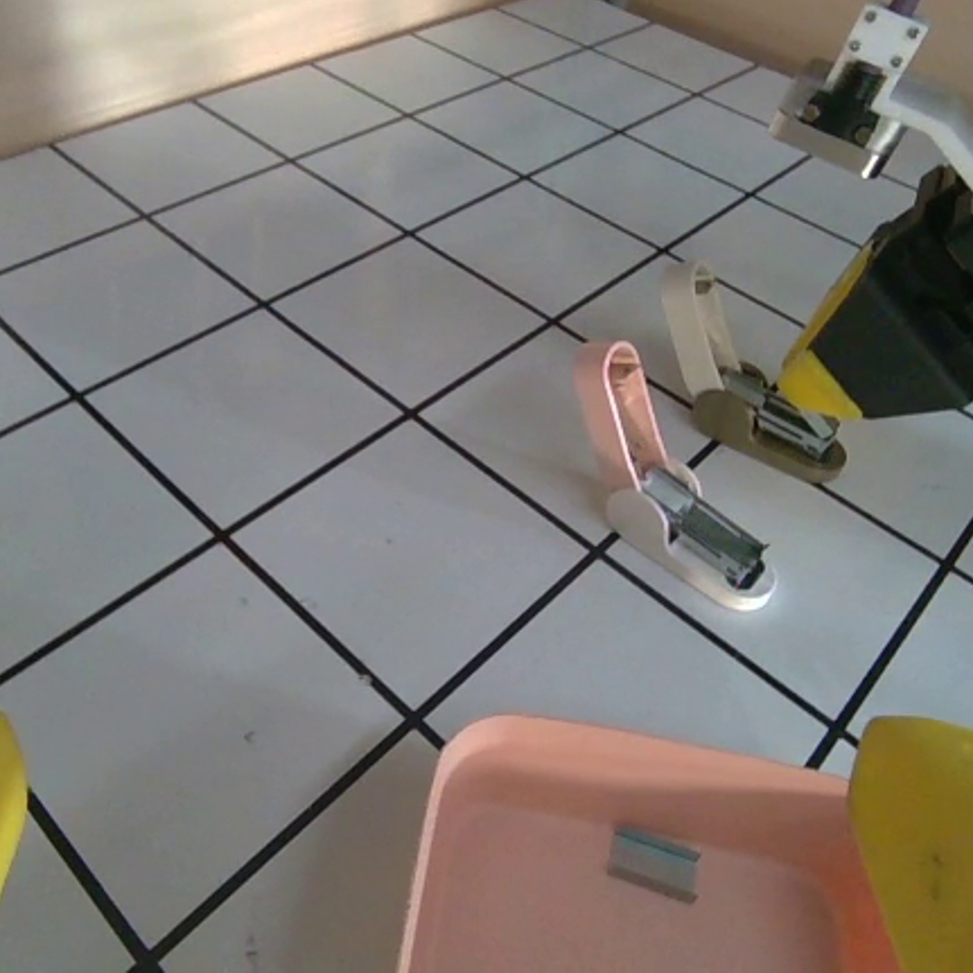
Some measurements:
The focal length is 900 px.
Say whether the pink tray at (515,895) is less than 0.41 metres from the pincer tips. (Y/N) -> Y.
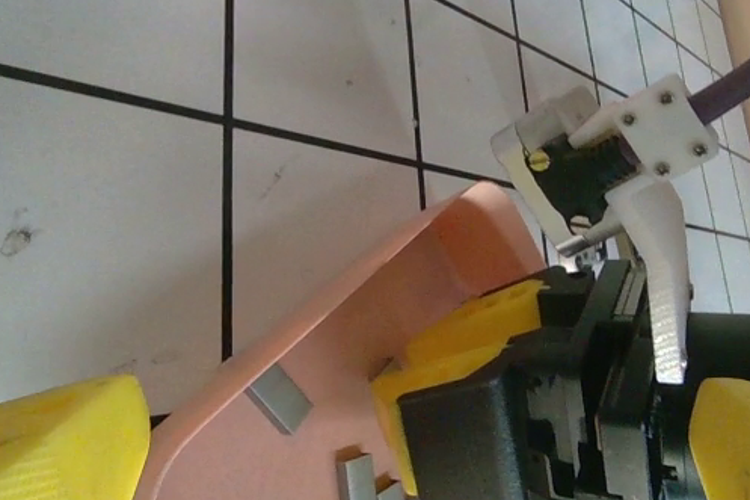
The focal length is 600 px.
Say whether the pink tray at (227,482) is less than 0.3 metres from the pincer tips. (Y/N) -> Y.
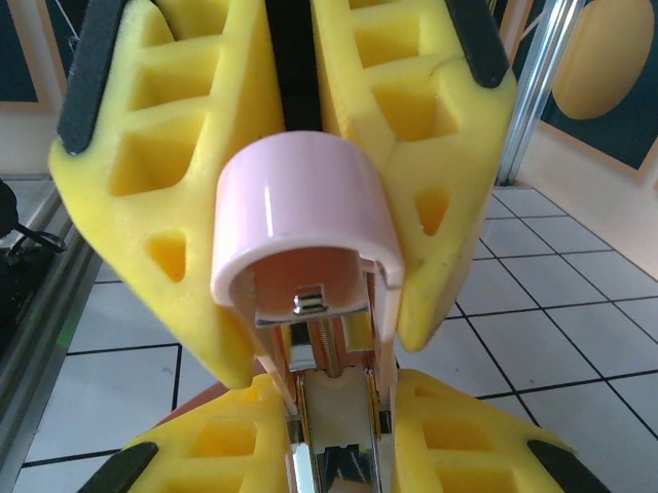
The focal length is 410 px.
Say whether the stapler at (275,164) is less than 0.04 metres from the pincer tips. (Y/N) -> N.
